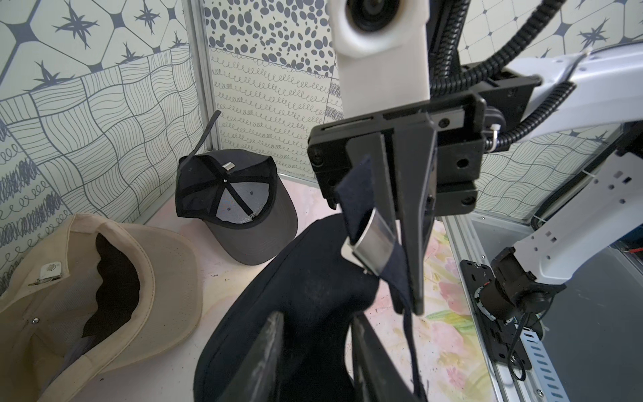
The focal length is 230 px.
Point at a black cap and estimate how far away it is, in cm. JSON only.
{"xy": [231, 190], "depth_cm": 56.2}
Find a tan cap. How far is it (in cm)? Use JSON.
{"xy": [101, 297], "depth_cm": 35.6}
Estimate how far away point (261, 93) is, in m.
0.615
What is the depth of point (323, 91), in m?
0.580
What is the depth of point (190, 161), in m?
0.475
